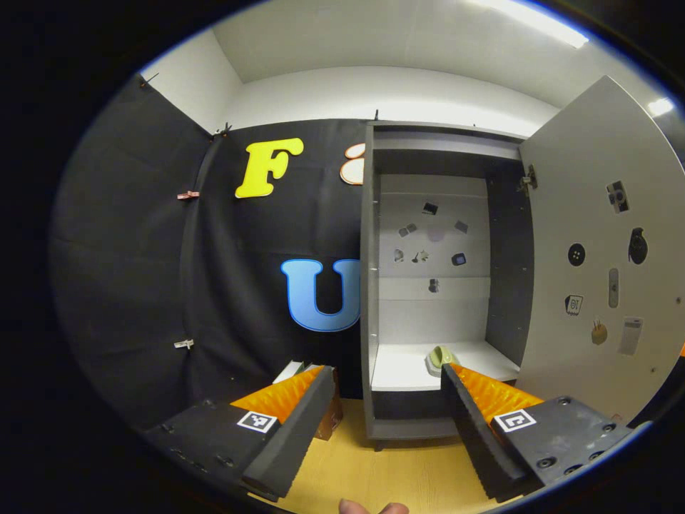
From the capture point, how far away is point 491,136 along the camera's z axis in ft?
1.241

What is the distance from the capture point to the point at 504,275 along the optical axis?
51.8 cm

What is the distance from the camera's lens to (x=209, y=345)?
2.693 feet

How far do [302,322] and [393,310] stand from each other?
0.366m

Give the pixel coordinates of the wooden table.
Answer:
[395,471]

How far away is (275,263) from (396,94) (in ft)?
3.539

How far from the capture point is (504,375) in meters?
0.355

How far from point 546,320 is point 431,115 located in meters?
1.055

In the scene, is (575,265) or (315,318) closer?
(575,265)

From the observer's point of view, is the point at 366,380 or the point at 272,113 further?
the point at 272,113

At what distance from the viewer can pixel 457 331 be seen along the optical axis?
0.633 m

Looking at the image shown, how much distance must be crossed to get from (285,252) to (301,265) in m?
0.088

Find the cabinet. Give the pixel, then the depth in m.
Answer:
(430, 285), 0.663 m

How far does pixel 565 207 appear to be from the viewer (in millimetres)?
241

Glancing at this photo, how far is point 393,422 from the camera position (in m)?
0.452

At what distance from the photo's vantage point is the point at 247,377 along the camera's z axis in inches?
32.99

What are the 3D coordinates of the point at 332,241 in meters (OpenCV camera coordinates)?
(-0.040, -0.065, 0.850)

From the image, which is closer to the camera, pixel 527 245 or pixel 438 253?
pixel 527 245

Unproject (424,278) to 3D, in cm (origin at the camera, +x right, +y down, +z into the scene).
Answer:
(25.4, 7.5, 67.0)
